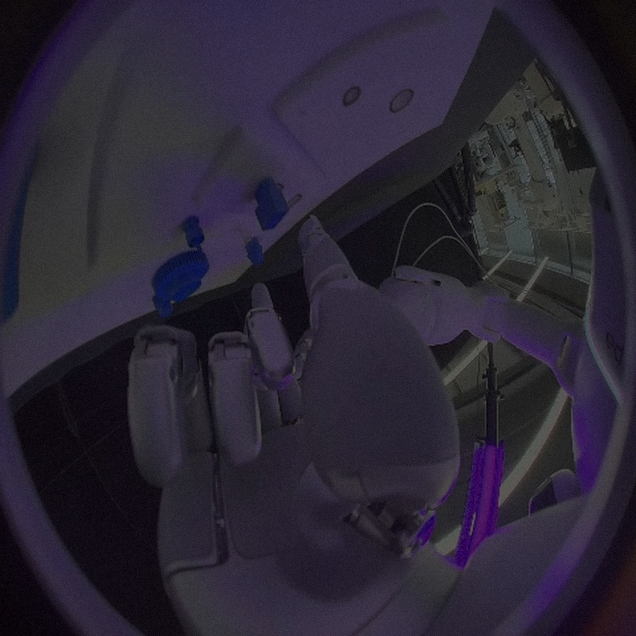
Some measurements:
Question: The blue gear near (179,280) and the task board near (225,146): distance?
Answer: ~0.111 m

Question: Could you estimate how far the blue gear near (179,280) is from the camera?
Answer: ~0.139 m

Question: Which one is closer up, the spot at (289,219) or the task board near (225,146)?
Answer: The task board near (225,146)

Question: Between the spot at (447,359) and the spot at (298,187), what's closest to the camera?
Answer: The spot at (298,187)

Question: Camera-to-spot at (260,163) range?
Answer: ~0.096 m

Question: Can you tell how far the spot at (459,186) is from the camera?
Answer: ~0.477 m

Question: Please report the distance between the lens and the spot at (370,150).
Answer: ~0.147 m

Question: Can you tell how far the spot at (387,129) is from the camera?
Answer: ~0.119 m

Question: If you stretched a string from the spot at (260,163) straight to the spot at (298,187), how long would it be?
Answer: ~0.059 m

